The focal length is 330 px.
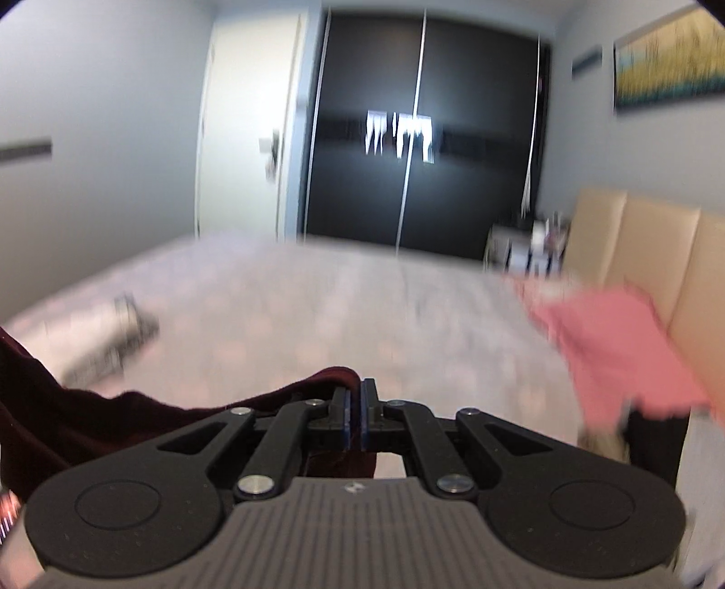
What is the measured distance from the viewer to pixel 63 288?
55.30 inches

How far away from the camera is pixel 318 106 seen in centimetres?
224.2

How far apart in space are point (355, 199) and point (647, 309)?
82.17 inches

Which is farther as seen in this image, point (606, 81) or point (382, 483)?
point (606, 81)

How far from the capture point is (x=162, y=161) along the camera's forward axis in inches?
80.60

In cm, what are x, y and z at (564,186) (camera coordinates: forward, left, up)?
(176.1, -131.6, 74.9)

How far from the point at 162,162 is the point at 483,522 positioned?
8.895 ft

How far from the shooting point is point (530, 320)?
41.05 inches

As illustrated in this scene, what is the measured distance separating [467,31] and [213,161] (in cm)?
228.6

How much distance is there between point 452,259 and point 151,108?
8.141 ft

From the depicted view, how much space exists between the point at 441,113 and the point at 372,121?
0.506 m

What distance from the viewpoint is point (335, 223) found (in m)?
2.554

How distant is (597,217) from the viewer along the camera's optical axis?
121.4 centimetres

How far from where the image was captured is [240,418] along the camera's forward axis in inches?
3.27

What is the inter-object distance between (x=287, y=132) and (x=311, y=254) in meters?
1.402

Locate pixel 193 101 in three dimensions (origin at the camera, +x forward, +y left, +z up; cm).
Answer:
(215.3, 131.5, 164.6)

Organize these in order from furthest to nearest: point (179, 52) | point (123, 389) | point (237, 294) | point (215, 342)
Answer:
1. point (179, 52)
2. point (237, 294)
3. point (215, 342)
4. point (123, 389)

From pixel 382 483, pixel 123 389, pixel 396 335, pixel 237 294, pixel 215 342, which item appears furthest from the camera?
pixel 237 294

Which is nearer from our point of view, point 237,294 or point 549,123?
point 237,294

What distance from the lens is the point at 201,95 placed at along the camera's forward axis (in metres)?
2.219

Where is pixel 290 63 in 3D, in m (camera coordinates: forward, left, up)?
(2.083, 0.500, 1.852)

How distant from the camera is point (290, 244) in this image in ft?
5.176

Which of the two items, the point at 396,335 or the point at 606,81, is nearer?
the point at 396,335
